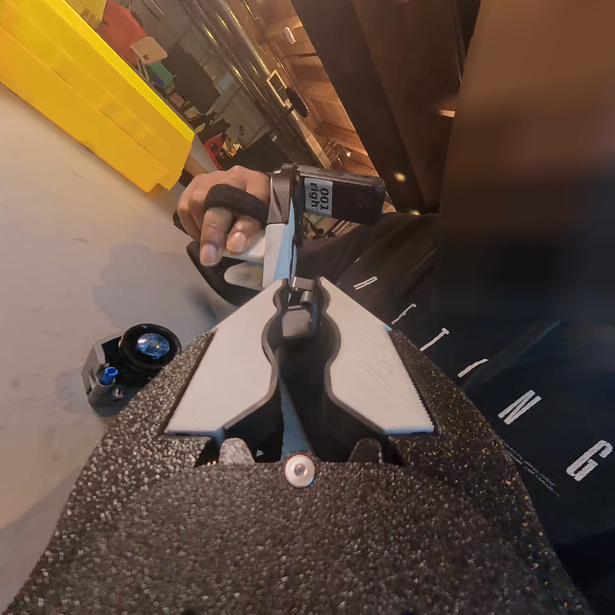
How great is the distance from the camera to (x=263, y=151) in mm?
1390

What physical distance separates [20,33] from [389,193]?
517.8 centimetres

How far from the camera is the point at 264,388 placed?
7.4 centimetres

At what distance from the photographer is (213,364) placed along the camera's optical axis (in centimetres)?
8.2

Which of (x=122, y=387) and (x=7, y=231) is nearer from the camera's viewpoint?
(x=122, y=387)

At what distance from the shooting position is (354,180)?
0.799 feet

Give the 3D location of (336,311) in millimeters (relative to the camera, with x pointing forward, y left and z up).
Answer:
(108, -12, -2)

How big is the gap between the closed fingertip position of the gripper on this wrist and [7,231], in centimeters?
19.5

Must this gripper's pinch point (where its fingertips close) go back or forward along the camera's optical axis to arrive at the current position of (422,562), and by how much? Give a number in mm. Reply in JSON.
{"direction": "back", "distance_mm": 112}

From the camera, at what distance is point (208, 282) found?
33.3cm

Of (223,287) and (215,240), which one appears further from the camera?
(223,287)

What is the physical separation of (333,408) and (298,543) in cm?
3.2

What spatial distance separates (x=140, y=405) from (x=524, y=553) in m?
0.087

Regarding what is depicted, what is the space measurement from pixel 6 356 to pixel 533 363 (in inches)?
13.54

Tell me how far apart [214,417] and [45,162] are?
33.5 centimetres

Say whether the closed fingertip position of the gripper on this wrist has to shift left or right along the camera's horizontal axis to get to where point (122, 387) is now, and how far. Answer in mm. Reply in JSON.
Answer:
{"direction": "left", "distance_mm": 101}

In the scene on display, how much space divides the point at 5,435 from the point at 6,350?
0.139 ft

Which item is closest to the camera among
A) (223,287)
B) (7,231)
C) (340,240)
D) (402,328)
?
(7,231)

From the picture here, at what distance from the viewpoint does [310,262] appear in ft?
1.422

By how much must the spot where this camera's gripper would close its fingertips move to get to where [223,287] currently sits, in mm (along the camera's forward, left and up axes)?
(179, 109, 12)

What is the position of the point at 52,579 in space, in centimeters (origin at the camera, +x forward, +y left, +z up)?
(4.2, 4.1, -4.4)

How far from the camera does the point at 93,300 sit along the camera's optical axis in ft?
0.581

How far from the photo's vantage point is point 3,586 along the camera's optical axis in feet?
0.258

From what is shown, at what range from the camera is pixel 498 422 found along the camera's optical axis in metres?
0.205

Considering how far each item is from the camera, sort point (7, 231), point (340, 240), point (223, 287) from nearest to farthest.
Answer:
point (7, 231), point (223, 287), point (340, 240)

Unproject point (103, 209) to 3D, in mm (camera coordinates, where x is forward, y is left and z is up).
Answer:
(269, 212, 102)

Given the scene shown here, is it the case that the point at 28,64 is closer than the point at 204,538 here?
No
